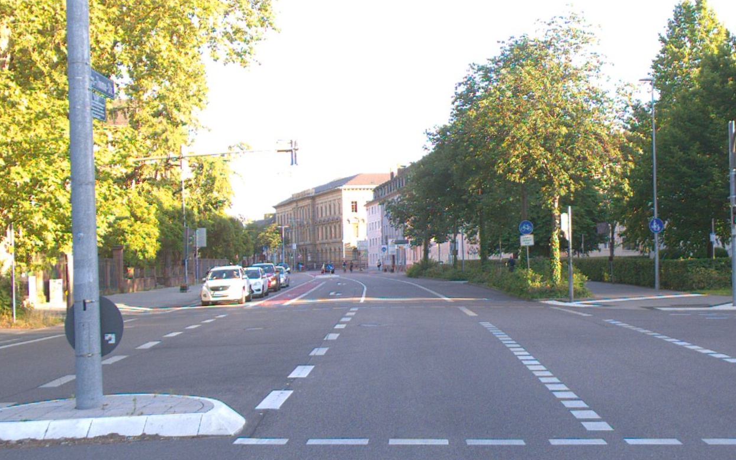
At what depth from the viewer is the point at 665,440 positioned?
796 cm

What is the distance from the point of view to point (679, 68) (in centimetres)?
4727

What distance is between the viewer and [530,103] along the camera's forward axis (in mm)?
37361

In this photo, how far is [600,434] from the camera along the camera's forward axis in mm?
8422

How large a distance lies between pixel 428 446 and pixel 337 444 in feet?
2.56

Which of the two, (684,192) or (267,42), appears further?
(684,192)

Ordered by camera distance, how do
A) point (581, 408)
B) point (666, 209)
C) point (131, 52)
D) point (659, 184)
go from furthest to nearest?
1. point (659, 184)
2. point (666, 209)
3. point (131, 52)
4. point (581, 408)

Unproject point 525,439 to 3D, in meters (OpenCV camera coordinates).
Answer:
(1.37, 1.74, 8.22)

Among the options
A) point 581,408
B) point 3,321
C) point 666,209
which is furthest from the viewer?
point 666,209

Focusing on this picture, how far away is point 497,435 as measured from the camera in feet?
27.8

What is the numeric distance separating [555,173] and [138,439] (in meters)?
30.0

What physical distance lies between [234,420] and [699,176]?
112ft

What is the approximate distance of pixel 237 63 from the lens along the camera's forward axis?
1368 inches

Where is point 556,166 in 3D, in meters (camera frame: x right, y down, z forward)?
(7.11, -2.27, 35.69)

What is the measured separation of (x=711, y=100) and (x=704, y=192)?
13.9ft

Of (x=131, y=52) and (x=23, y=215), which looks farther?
(x=131, y=52)

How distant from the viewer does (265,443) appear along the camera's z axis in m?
8.17

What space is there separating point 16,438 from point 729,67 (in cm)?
3722

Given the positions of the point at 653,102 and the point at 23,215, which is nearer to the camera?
the point at 23,215

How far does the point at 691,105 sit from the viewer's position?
130 ft

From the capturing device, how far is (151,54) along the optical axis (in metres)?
33.7

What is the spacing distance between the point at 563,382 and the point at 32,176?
21950mm

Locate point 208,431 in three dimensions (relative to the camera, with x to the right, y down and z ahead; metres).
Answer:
(-1.43, 1.74, 8.73)
